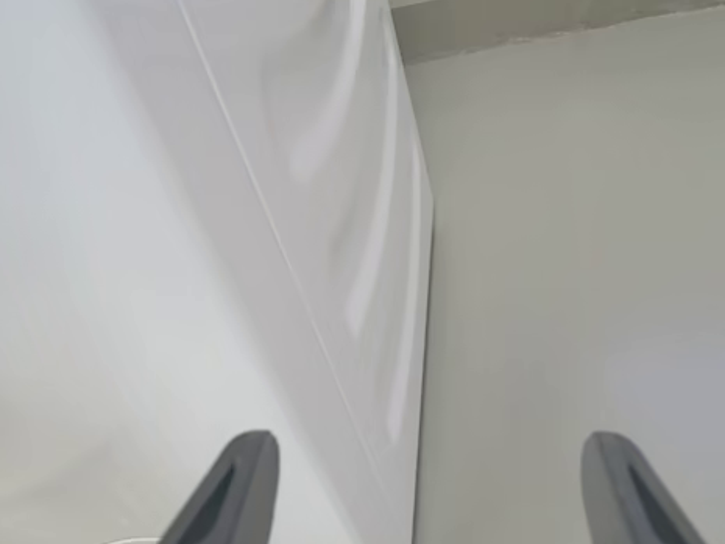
Operator: How far away does the spot at pixel (679,315) sit from the point where this was shot?
Robot: 56.3 cm
Operator: Out of the spot at pixel (267,384) and the spot at pixel (644,426), which is closer in?
Robot: The spot at pixel (267,384)
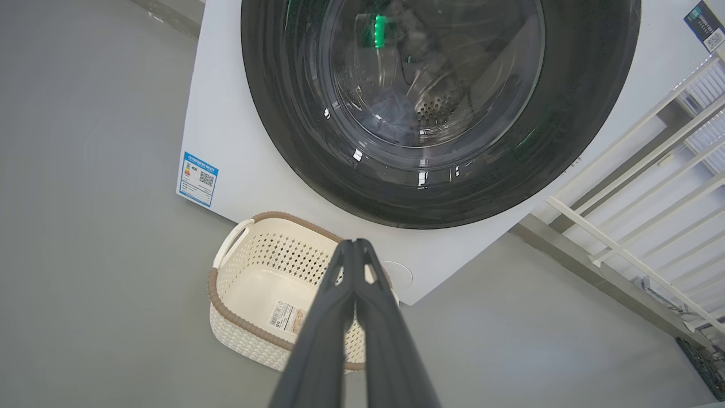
Operator: How far away does the spot at pixel (52,246) sit from the point where this was shot?
Robot: 41.1 cm
Operator: Out of the white railing at (651,187) and the spot at pixel (291,35), which is closer in?
Robot: The spot at pixel (291,35)
